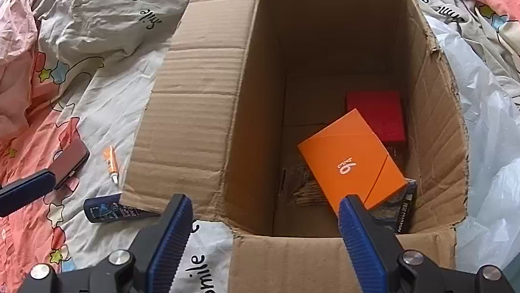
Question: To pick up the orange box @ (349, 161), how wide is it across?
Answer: 78 mm

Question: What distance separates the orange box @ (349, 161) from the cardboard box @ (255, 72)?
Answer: 129 mm

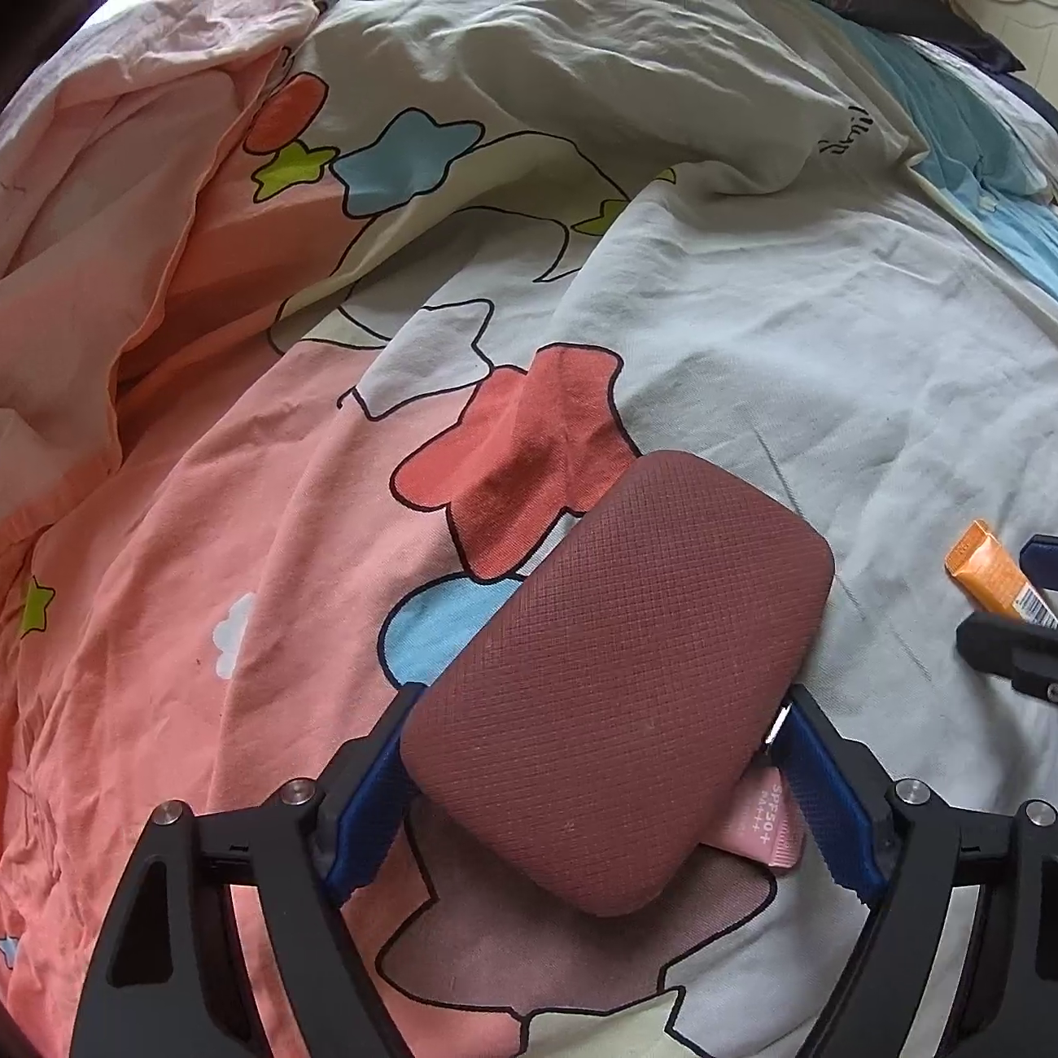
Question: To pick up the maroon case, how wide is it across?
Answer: 60 mm

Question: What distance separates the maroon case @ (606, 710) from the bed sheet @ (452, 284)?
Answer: 169 mm

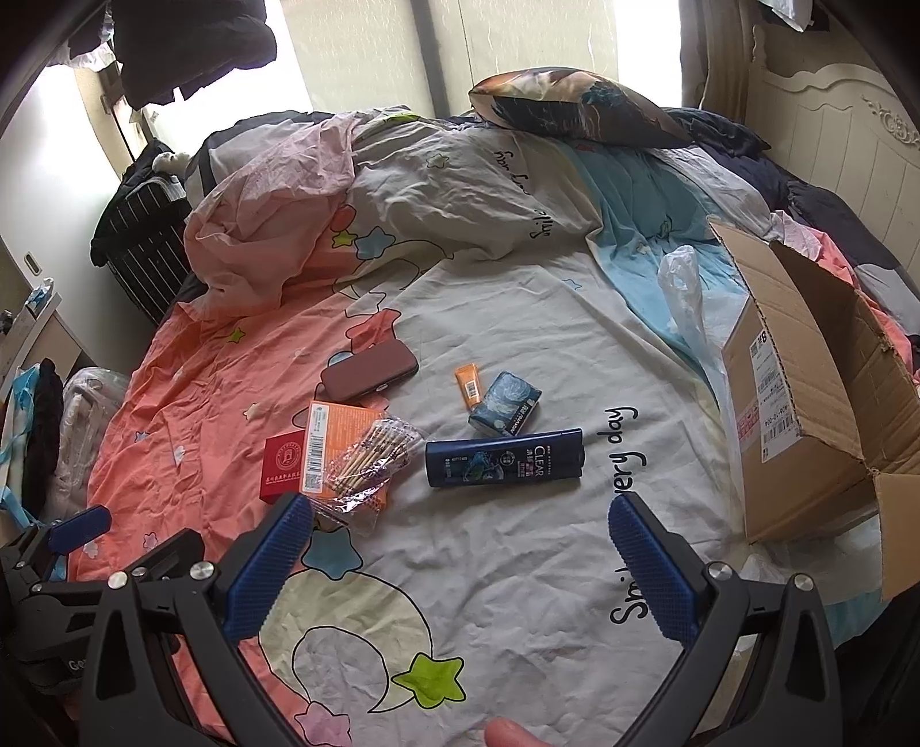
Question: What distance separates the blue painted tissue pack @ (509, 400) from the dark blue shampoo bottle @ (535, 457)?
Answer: 66 mm

